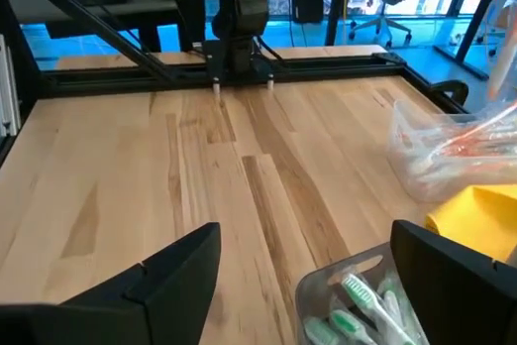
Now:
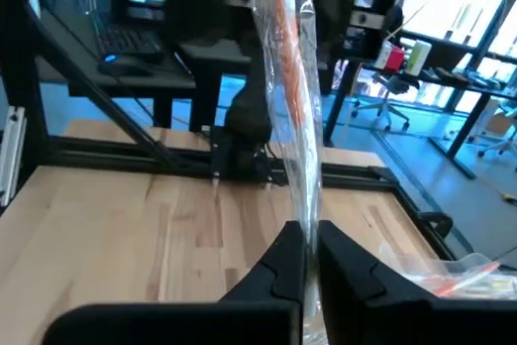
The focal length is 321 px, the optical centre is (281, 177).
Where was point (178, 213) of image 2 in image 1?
[185, 120]
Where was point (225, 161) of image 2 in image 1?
[222, 65]
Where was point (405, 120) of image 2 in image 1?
[407, 32]
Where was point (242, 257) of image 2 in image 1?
[256, 145]
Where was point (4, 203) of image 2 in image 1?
[13, 133]
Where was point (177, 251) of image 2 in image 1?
[191, 149]
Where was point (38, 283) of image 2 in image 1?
[63, 190]
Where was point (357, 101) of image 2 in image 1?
[352, 22]
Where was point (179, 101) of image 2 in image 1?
[164, 28]
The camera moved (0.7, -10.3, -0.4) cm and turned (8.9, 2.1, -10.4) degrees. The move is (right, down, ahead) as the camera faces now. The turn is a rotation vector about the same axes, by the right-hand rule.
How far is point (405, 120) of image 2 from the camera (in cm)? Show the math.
Match in image 1: (407, 32)
Lens distortion: small
With the camera's turn undone = (407, 32) rotated by (-8.9, -2.1, 10.4) degrees = (406, 112)
Shift in y = 112 − 120 = -8 px, too small to triangulate
Estimated depth ≈ 384.4 cm
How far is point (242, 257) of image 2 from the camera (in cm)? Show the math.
Match in image 1: (256, 145)
Lens distortion: small
With the camera's turn undone = (256, 145) rotated by (-8.9, -2.1, 10.4) degrees = (246, 190)
Shift in y = 190 − 257 = -67 px
Pixels from centre = 190 − 177 = 13 px
Depth = (focal length × move down − pixels from centre × move ahead) / shift = (321 × (-10.3) − 13 × (-0.4)) / (-67) = (-3306.3 − (-5.2)) / (-67) = -3301.1 / (-67) = 49.3 cm
